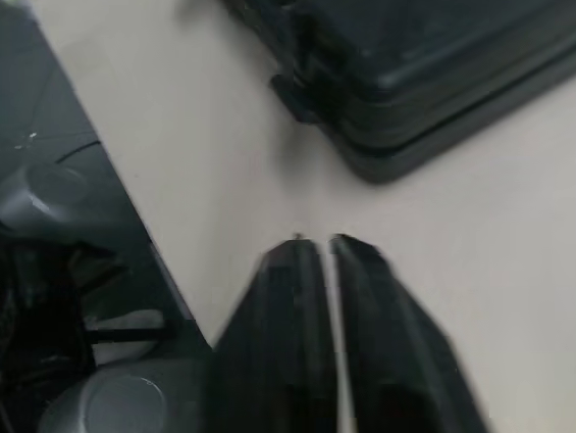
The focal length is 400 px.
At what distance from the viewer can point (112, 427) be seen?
0.902 ft

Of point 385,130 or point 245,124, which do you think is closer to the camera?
point 385,130

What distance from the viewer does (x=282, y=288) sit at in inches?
2.82

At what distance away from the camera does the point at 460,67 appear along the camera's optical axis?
13.1 centimetres

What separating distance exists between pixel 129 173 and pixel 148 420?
18.1cm

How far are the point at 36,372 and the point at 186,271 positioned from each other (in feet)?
0.629

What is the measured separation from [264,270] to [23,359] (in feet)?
0.964

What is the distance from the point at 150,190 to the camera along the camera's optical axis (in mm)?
211

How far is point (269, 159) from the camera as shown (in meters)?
0.200

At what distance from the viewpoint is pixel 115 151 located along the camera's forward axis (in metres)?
0.229

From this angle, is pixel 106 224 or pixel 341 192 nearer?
pixel 341 192

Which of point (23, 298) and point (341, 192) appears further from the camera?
point (23, 298)

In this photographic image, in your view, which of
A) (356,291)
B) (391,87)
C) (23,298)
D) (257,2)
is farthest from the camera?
(23,298)

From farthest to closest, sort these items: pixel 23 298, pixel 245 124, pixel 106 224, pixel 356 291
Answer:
pixel 106 224
pixel 23 298
pixel 245 124
pixel 356 291

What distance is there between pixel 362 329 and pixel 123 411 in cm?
27.8

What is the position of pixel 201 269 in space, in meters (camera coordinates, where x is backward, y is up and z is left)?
(-0.185, -0.024, 0.040)

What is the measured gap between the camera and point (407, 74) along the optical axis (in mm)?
127

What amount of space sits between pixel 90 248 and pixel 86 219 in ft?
0.113

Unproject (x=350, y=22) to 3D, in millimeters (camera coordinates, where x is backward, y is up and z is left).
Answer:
(-136, 67, -22)

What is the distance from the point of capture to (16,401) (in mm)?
278

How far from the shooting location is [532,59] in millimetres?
149

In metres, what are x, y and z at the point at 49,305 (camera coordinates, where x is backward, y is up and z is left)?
(-0.315, -0.070, 0.186)
